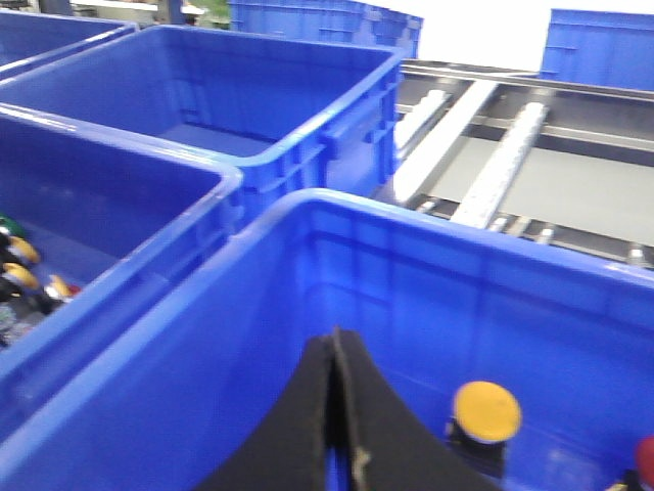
the yellow button at <487, 412> vs the surface at <275, 459> closest - The surface at <275, 459>.
